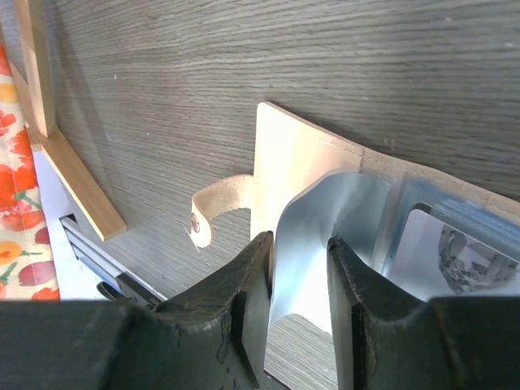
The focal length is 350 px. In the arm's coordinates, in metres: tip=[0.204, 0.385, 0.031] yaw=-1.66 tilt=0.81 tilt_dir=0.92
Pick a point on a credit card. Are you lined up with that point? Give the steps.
Credit card: at (470, 260)
Going straight down, the gripper lands at: (298, 242)
Gap right in the image ≈ 0.065 m
Gap up in the image ≈ 0.019 m (as if seen from straight overhead; perspective puts the point's pixel below the landing spot)
Image right, in the arm's axes = (cos(yaw), sin(yaw)) = (cos(-1.66), sin(-1.66)) = (-0.089, -0.996)
Image up, in the arm's axes = (-sin(yaw), cos(yaw)) = (0.996, -0.089)
Move = gap right * image right + gap up * image up = 0.065 * (-0.089, -0.996) + 0.019 * (0.996, -0.089) = (0.013, -0.066) m
Goal = tip + move = (0.204, 0.385) + (0.013, -0.066) = (0.217, 0.319) m
Length of the move = sqrt(0.013^2 + (-0.066)^2) = 0.067 m
Lined up (within 0.02 m)? 0.067 >= 0.02, so no
